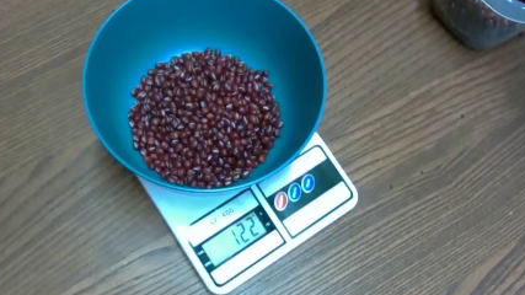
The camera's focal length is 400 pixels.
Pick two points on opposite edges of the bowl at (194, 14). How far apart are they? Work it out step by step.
True size ≈ 16.8 cm
Opposite edges: (82, 85), (326, 85)
Apparent size = 326 - 82 = 244 px
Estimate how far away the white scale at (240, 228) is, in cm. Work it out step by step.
True size ≈ 15.2 cm
Opposite edges: (178, 240), (327, 147)
Apparent size = √((327 - 178)² + (240 - 147)²) = 176 px
Distance = focal length × true size / apparent size = 400 × 15.2 / 176 = 34.5 cm
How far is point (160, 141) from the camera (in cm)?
31.9
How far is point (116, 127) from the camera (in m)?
0.31
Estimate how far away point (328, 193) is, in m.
0.34
